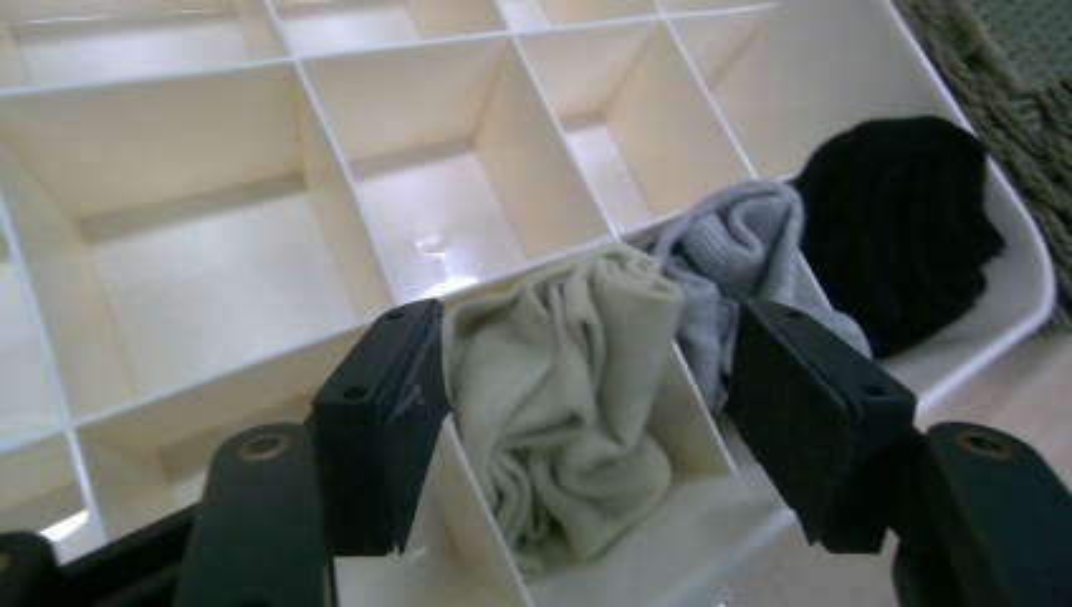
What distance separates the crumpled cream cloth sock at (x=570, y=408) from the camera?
about 11.2 cm
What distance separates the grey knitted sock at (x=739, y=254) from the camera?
about 13.5 cm
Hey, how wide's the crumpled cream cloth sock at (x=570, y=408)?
about 4.5 cm
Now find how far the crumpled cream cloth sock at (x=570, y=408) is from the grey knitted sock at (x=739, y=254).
about 5.9 cm
